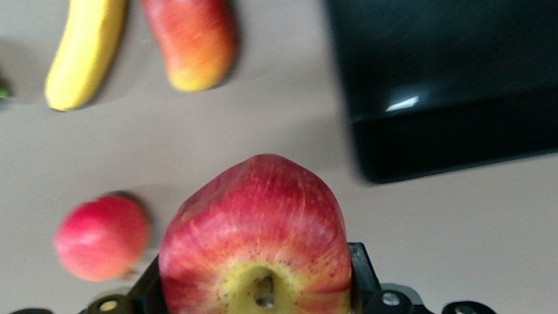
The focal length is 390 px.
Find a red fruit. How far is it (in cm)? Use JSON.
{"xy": [102, 236], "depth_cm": 35.0}
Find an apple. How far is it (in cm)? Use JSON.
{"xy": [256, 261], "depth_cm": 11.6}
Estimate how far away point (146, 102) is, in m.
0.367
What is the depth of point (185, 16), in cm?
28.3
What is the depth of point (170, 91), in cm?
36.1
